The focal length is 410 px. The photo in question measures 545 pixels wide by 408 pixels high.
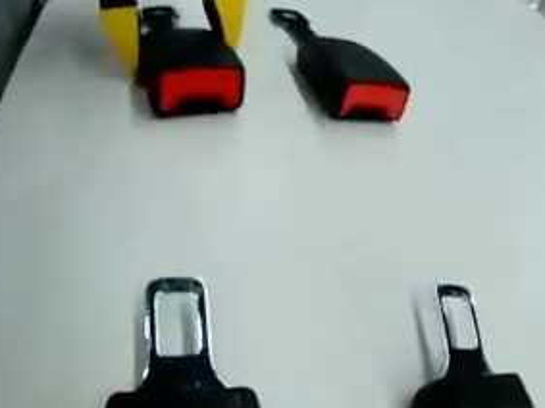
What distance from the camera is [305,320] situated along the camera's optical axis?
0.497ft

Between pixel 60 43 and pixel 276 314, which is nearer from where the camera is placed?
pixel 276 314

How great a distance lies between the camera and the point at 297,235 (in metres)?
0.177

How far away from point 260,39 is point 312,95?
76 millimetres

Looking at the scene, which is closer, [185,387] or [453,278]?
[185,387]

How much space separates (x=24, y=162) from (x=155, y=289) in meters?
0.103

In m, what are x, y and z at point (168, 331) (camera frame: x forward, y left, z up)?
(0.136, 0.037, -0.045)

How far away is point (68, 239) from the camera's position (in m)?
0.152

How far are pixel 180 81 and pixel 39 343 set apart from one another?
14.0cm

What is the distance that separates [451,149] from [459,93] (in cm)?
9.6

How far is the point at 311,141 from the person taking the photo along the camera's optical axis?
0.724 ft

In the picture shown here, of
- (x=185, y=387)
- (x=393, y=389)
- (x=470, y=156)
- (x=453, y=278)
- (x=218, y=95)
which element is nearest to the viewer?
(x=185, y=387)

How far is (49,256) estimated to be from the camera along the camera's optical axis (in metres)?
0.145

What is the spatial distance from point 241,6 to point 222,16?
1.4cm

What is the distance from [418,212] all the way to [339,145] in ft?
0.181

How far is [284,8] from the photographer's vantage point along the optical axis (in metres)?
0.348

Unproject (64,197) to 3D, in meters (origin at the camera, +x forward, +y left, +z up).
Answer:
(0.166, 0.091, 0.006)

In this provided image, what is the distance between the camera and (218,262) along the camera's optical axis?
159 millimetres

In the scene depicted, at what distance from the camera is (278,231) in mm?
176

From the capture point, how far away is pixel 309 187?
19.7cm

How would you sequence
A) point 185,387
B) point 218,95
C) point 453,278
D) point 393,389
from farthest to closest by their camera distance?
point 218,95, point 453,278, point 393,389, point 185,387

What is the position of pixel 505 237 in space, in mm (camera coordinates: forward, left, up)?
(214, -140, -10)

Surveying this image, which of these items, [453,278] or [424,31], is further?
[424,31]
